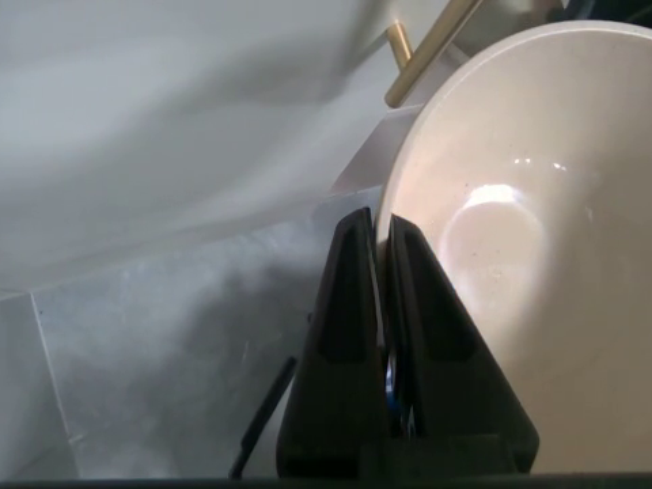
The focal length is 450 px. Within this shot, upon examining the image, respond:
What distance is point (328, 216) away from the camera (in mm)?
802

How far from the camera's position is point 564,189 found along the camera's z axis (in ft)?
0.623

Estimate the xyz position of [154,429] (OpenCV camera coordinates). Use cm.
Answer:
(-26.6, 28.8, 69.2)

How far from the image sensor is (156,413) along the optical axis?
2.282 feet

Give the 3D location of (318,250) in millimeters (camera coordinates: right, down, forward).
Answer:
(-12, 11, 789)

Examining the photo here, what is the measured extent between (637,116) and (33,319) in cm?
75.4

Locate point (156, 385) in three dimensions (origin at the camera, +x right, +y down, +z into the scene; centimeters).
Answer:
(-26.4, 22.0, 70.0)

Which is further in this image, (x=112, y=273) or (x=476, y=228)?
(x=112, y=273)

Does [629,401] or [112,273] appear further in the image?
[112,273]

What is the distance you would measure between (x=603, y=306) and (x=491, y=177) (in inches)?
2.95

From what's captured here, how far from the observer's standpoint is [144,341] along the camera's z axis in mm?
702

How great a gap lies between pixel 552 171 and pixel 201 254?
0.631 m

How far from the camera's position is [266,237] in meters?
0.769

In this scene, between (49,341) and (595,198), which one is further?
(49,341)

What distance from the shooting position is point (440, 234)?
184 mm

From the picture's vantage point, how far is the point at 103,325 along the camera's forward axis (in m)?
0.691

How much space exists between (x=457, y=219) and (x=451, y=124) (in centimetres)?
4.7

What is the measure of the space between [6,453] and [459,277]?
58.9 cm

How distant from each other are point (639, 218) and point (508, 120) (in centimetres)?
7.5

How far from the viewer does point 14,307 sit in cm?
61.9

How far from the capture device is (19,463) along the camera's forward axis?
541mm
